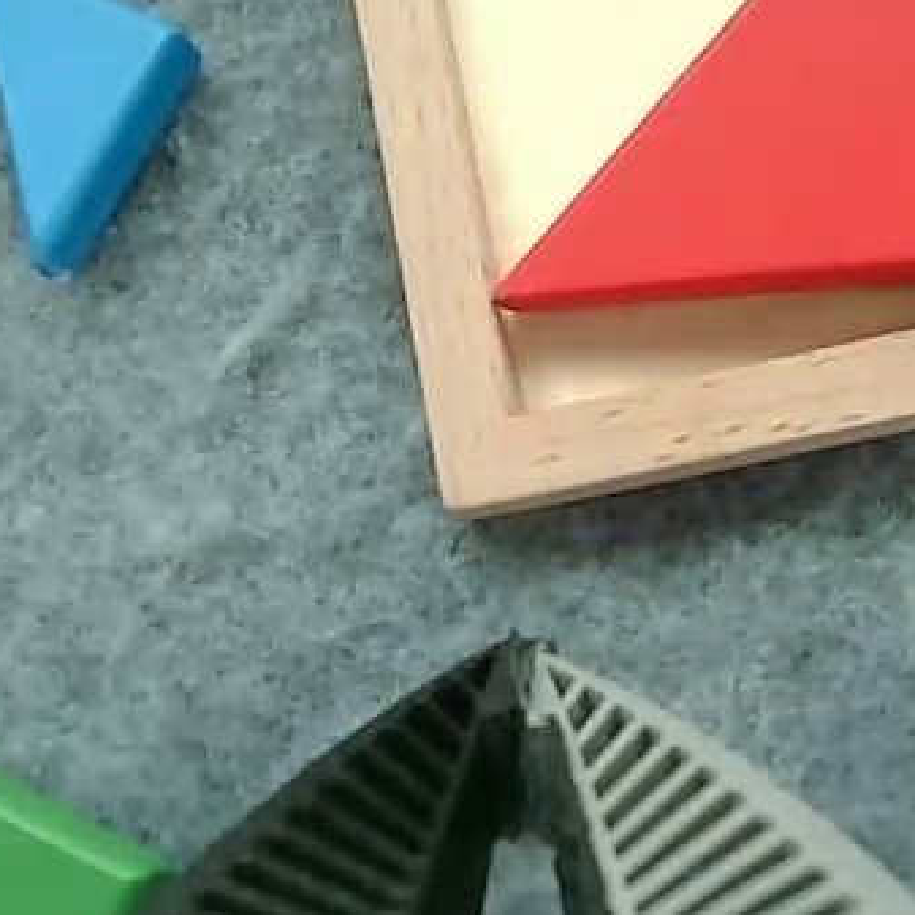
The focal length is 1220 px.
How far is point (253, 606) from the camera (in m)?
0.14
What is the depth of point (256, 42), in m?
0.16
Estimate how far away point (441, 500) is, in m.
0.14
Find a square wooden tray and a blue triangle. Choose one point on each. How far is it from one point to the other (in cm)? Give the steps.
Square wooden tray: at (549, 408), depth: about 13.5 cm
Blue triangle: at (96, 74), depth: about 15.0 cm
Offset in the image plane: about 6.9 cm
Depth offset = 15.0 - 13.5 = 1.5 cm
Total distance = sqrt(offset in the image plane^2 + depth offset^2) = sqrt(6.9^2 + 1.5^2) = 7.1 cm
